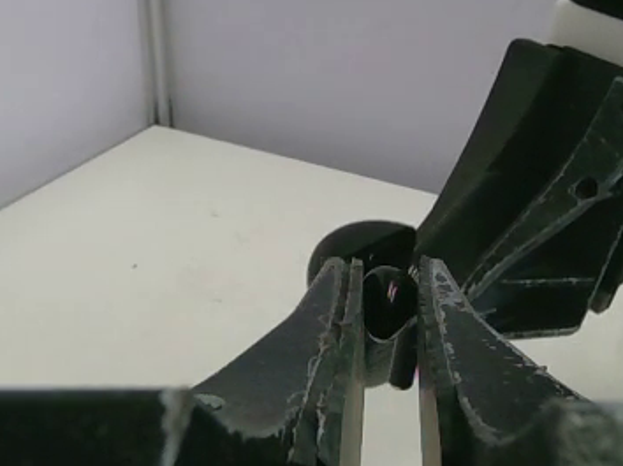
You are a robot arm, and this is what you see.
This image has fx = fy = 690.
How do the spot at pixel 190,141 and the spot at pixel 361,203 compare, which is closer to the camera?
the spot at pixel 361,203
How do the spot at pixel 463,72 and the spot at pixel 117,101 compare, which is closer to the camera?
the spot at pixel 463,72
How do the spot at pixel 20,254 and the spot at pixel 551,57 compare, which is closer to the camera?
the spot at pixel 551,57
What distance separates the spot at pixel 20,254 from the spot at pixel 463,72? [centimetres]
51.0 cm
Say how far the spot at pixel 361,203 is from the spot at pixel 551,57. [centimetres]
55.8 cm
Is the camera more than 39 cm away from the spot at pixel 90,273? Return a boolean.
true
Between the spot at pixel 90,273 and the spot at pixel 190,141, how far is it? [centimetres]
30.2 cm
